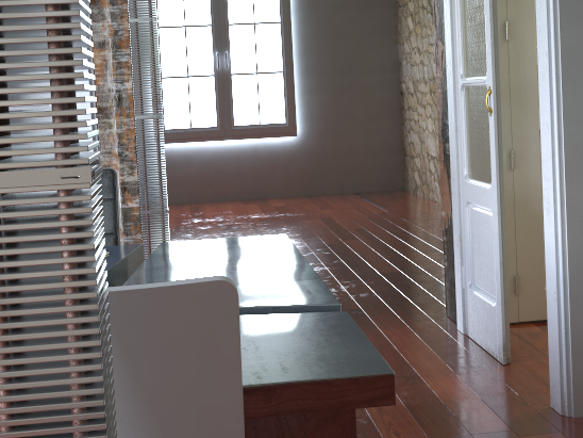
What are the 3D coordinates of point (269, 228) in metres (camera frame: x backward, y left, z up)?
(-8.22, 0.19, -0.08)

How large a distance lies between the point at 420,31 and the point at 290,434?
7936mm

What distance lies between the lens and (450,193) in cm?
454

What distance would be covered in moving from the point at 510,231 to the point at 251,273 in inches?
85.5

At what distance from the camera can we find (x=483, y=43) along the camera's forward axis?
3.87 meters

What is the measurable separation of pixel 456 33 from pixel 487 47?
0.43 m

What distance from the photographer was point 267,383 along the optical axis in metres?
1.64

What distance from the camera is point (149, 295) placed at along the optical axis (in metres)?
1.20

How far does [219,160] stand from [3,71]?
31.8 feet

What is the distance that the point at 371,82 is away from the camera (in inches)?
418

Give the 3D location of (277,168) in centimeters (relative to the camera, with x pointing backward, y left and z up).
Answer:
(-1061, 16, 57)

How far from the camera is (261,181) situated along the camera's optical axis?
34.8 ft

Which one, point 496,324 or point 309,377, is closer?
point 309,377

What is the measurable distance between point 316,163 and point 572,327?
24.7 feet

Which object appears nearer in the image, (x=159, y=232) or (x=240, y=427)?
(x=240, y=427)

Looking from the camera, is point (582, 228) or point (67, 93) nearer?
point (67, 93)

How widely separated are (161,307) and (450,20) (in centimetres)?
330

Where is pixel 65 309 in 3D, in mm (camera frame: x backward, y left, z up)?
(-824, 195, -77)

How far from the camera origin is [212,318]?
1.23m

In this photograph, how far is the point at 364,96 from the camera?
10.6 m

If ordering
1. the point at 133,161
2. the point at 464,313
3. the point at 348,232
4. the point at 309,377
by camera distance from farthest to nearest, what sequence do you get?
the point at 348,232 > the point at 464,313 > the point at 133,161 > the point at 309,377

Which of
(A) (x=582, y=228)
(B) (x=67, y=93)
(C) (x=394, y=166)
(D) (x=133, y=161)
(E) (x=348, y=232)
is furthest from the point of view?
(C) (x=394, y=166)

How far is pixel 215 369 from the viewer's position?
49.6 inches
